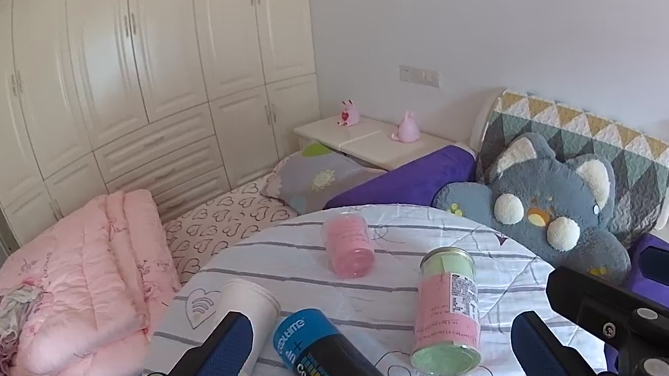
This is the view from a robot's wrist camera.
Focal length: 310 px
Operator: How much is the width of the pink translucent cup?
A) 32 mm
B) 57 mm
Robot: B
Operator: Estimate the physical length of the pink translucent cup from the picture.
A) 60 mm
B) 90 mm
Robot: B
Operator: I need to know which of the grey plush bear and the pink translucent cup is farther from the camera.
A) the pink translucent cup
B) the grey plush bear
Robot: B
